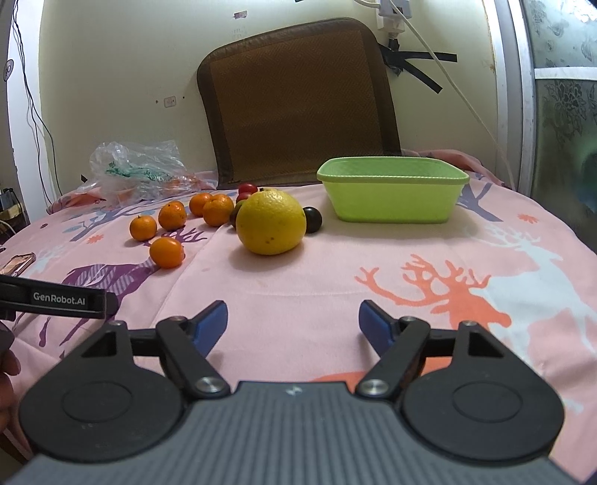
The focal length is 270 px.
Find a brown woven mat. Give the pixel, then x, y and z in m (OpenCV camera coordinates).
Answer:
(298,104), at (0.015, -0.269, 0.512)

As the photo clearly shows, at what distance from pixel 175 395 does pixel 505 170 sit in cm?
69.3

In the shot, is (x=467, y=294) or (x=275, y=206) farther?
(x=275, y=206)

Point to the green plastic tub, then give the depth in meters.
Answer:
[391,190], 0.263 meters

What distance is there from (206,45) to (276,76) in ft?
0.63

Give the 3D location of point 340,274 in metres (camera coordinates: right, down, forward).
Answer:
(0.039, 0.027, 0.214)

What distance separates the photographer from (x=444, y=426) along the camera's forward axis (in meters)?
0.04

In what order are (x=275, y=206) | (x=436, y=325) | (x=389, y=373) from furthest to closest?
1. (x=275, y=206)
2. (x=436, y=325)
3. (x=389, y=373)

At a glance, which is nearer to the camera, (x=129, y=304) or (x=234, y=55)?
(x=129, y=304)

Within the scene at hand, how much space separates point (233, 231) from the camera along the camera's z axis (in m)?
0.31

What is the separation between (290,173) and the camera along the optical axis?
21.57 inches

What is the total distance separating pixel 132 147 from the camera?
527 millimetres

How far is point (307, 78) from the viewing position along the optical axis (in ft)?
1.60

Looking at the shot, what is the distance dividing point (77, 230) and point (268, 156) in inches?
16.50

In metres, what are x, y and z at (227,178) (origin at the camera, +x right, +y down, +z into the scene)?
(-0.141, -0.134, 0.600)

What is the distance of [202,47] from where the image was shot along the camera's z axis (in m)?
0.50

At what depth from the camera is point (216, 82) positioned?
20.37 inches

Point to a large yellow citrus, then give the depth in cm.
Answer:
[271, 221], 23.2 cm

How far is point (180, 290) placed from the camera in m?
0.21
